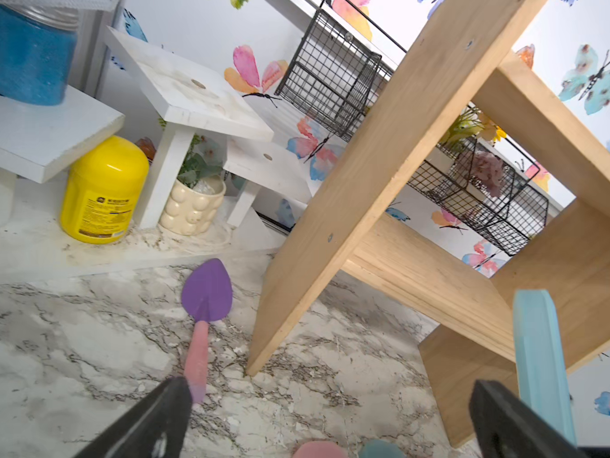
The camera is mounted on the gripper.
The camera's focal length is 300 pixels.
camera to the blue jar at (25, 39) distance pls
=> 10.0 in.
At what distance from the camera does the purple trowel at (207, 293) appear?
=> 17.3 in.
